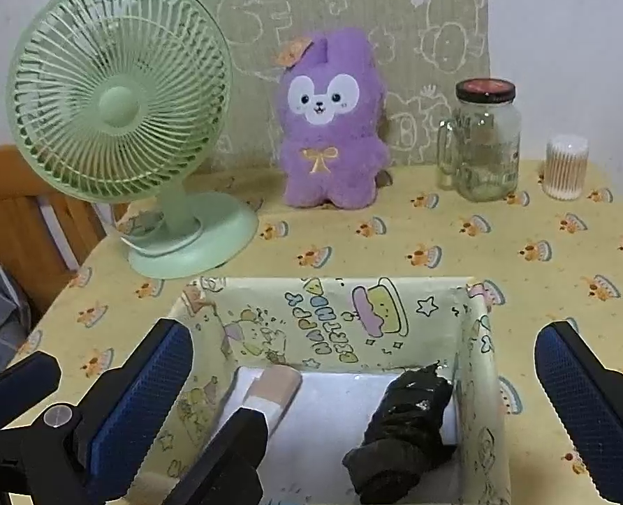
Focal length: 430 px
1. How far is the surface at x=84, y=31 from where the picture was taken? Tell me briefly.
The surface at x=84, y=31 appears at a camera distance of 29.0 centimetres.
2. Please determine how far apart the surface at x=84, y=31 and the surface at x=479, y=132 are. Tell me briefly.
distance from the surface at x=84, y=31 to the surface at x=479, y=132 is roughly 42.2 centimetres
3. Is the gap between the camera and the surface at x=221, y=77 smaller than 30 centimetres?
Nope.
